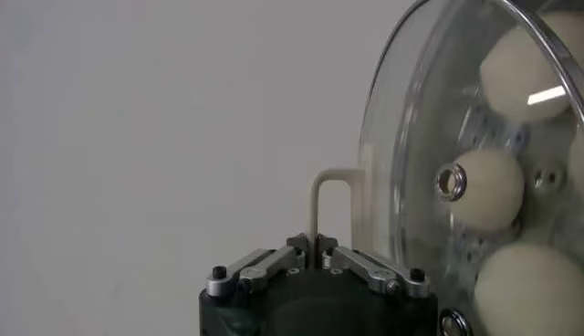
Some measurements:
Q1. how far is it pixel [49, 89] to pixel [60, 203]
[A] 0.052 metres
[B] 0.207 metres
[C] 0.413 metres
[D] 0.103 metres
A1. B

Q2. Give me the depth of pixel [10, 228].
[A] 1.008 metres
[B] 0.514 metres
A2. B

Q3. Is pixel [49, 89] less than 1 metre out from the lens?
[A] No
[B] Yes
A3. B

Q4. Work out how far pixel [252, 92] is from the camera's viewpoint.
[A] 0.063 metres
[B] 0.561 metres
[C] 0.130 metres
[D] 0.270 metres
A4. B

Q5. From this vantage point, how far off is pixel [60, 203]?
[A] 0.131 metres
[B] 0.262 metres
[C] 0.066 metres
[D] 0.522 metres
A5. D

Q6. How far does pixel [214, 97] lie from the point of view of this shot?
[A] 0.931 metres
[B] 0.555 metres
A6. B

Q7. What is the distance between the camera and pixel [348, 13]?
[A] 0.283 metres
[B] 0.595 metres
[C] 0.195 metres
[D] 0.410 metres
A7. B

